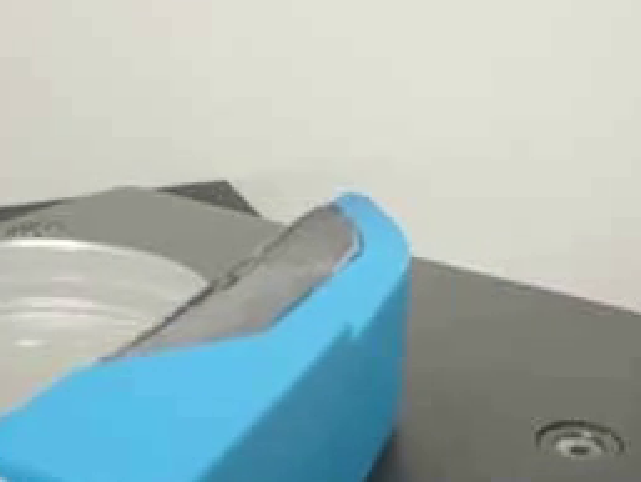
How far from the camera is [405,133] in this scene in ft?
2.12

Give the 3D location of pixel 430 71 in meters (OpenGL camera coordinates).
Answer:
(0.065, 0.099, -0.628)

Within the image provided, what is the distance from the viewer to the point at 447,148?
2.109 ft

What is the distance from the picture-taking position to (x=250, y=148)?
673 mm

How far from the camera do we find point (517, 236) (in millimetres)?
653

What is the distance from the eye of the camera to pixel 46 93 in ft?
2.26

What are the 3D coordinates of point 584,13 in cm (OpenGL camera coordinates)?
(14.8, 12.7, -59.6)

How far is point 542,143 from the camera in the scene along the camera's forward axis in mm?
628

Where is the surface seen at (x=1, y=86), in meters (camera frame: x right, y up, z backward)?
(-0.205, 0.100, -0.694)

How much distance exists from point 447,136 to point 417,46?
0.187 feet

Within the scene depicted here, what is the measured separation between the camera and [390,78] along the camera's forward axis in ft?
2.08

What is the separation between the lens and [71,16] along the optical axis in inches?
26.25

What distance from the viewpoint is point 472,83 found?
625 millimetres
